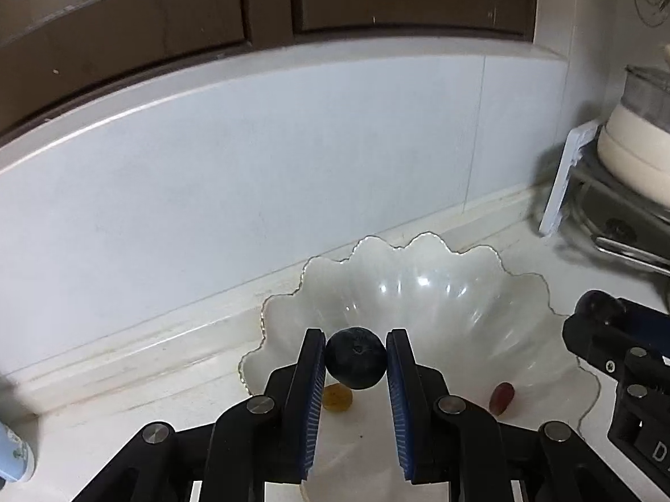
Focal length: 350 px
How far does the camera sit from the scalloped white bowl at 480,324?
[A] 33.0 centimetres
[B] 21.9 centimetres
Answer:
A
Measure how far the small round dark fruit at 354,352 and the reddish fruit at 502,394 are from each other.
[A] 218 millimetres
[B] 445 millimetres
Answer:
A
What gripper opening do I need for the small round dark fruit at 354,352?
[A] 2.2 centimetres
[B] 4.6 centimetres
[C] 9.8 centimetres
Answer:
A
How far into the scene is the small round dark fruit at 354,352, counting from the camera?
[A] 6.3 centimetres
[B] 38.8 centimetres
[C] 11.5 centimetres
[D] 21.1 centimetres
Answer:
C
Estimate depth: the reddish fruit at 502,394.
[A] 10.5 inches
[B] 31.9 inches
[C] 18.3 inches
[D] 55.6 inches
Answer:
A
